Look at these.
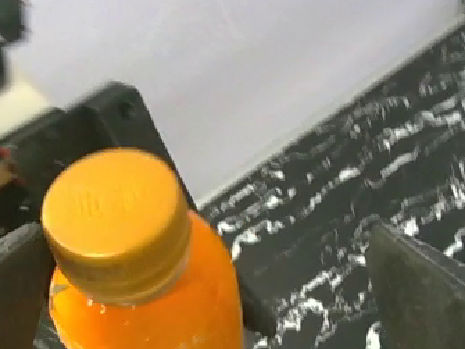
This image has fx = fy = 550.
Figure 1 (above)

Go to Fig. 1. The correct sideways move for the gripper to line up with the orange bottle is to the left.
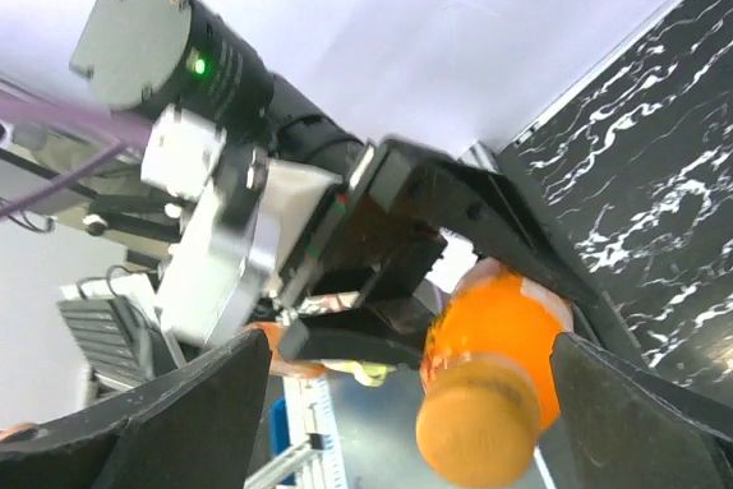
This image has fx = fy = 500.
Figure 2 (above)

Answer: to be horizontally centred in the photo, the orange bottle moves left.
